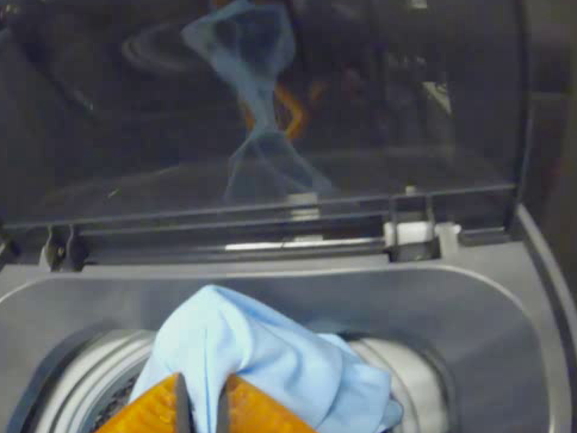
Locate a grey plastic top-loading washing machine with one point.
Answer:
(509, 336)

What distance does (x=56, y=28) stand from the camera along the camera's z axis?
0.15 meters

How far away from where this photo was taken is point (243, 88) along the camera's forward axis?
7.38 inches

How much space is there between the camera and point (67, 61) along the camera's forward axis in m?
0.17

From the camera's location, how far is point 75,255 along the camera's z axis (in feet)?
0.78

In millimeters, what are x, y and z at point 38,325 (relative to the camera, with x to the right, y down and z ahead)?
(-172, 90, 224)

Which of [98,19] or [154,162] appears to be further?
[154,162]

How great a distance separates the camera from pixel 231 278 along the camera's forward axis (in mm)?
204

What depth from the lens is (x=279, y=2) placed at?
0.505ft

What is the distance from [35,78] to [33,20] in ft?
0.13

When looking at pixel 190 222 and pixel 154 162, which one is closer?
pixel 154 162

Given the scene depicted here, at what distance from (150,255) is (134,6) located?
0.571ft

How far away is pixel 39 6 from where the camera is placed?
140mm

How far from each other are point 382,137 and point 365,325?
4.78 inches

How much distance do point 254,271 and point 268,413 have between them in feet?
0.35

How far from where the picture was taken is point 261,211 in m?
0.24

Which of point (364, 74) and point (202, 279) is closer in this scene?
point (364, 74)

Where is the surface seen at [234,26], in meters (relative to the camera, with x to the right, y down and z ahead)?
(-0.021, -0.102, 0.162)

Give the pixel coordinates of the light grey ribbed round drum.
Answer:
[84, 390]
